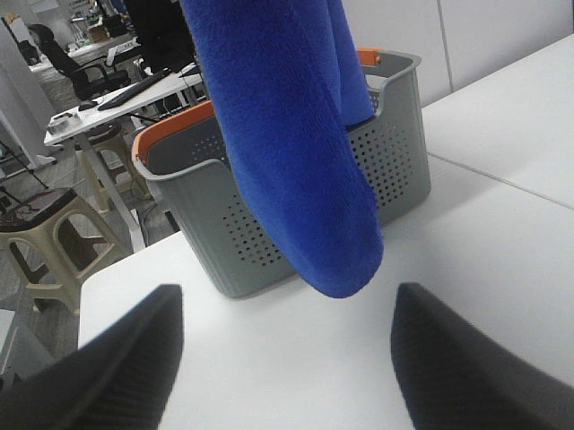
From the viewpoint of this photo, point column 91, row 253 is 207.7 cm away.
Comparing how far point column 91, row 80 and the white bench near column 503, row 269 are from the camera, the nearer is the white bench near column 503, row 269.
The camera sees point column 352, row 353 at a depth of 44.4 cm.
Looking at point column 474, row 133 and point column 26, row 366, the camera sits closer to point column 474, row 133.
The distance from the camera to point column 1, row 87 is 354.8 cm.
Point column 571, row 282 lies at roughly 43.6 cm from the camera.
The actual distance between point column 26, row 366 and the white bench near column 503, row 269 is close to 127.4 cm.
